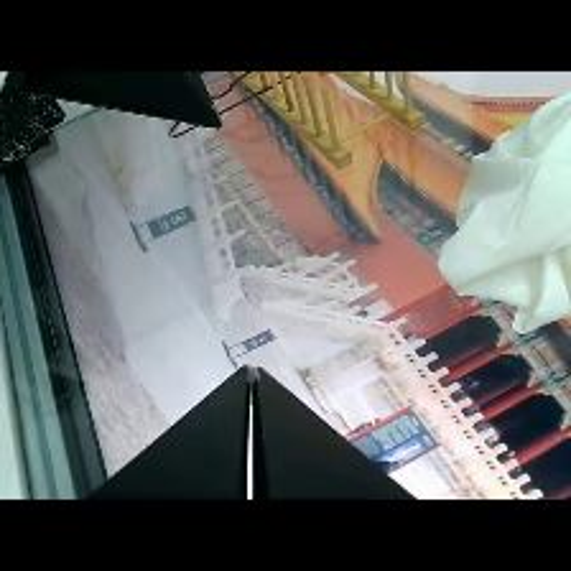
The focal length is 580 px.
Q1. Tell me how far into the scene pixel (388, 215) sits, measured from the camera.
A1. 63.7 centimetres

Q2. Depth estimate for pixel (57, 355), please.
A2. 63.1 centimetres

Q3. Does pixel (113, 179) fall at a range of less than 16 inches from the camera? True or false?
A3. false

